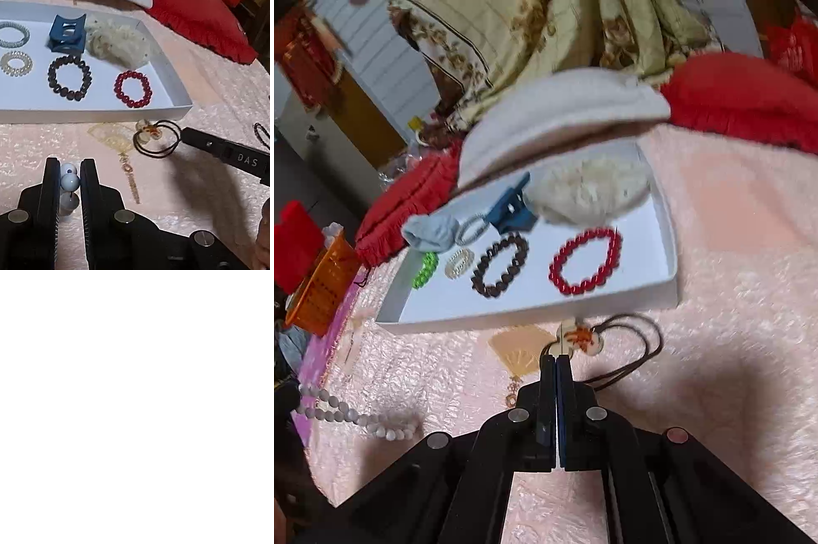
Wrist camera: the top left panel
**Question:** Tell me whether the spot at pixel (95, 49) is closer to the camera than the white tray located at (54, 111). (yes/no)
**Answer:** no

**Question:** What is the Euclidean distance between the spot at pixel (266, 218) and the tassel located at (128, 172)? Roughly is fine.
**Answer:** Close to 16 cm.

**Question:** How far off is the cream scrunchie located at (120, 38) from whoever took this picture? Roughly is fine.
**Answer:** 37 cm, roughly.

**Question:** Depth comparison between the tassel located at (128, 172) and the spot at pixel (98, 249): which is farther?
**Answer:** The farther one is the tassel located at (128, 172).

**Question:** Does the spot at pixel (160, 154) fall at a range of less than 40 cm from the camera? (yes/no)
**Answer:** yes

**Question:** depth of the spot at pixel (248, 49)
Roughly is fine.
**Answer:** Close to 64 cm.

